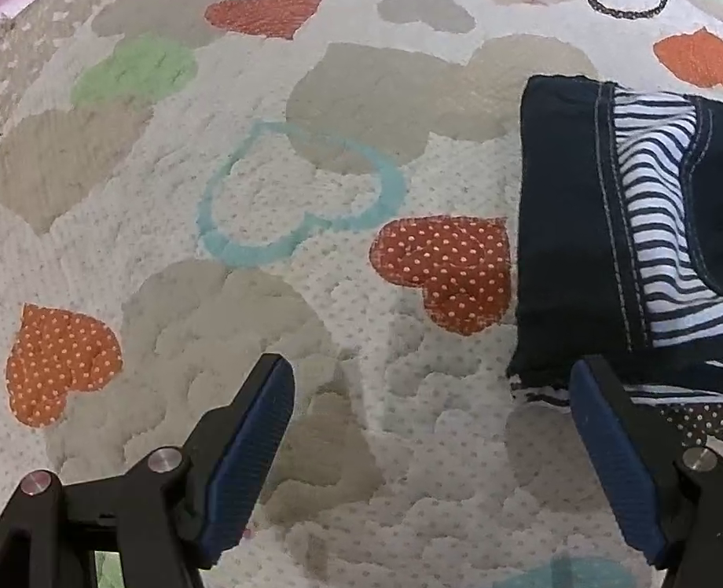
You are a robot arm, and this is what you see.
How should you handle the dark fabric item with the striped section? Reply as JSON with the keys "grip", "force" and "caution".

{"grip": "pinch a thick edge of the fabric between both fingers", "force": "gentle but firm", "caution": "avoid catching the quilt underneath"}

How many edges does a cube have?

A cube has twelve edges.

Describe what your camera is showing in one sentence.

An open gripper with blue-padded fingers is over a quilted fabric covered in hearts, with a dark garment with striped parts lying on the right.

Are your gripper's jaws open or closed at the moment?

The gripper's jaws are open.

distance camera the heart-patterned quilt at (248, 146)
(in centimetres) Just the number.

23.7

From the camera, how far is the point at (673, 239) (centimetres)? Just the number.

13.0

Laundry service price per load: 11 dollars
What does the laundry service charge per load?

11 dollars

